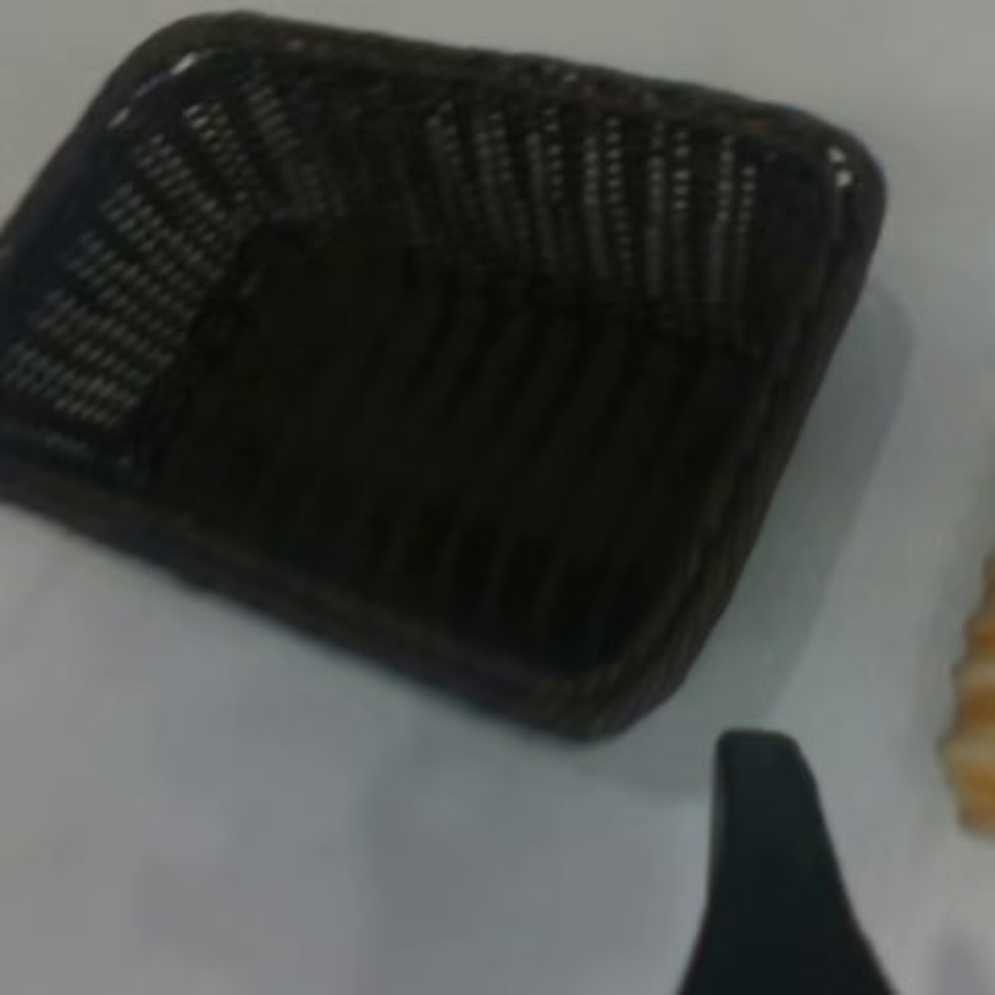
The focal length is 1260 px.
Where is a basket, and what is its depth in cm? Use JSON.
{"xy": [428, 347], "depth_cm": 47.0}
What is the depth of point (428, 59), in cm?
40.5
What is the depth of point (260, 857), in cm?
43.5
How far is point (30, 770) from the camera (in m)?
0.48
